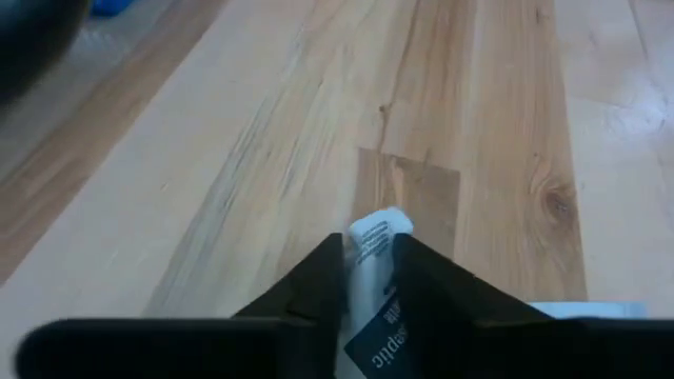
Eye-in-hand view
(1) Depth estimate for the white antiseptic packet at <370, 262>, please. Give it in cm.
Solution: 10.3
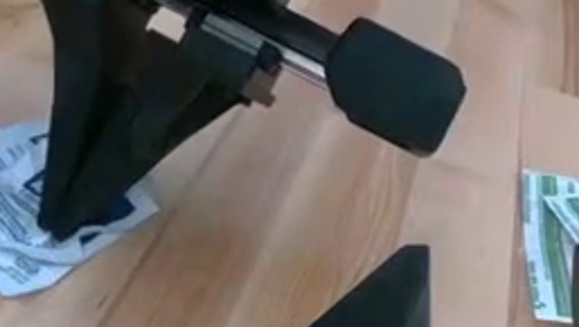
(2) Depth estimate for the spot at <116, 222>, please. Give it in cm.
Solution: 25.6
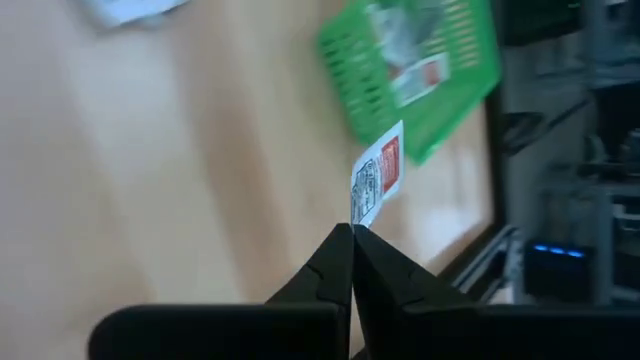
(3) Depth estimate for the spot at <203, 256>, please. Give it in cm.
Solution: 18.3
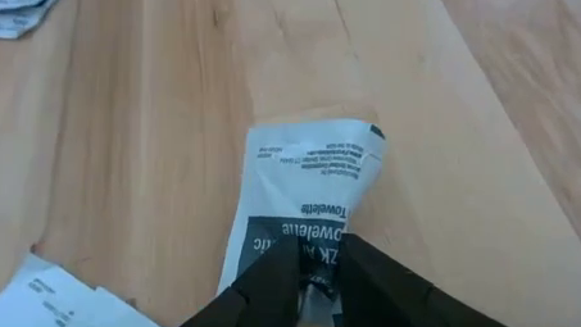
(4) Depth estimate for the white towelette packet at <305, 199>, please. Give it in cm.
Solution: 10.9
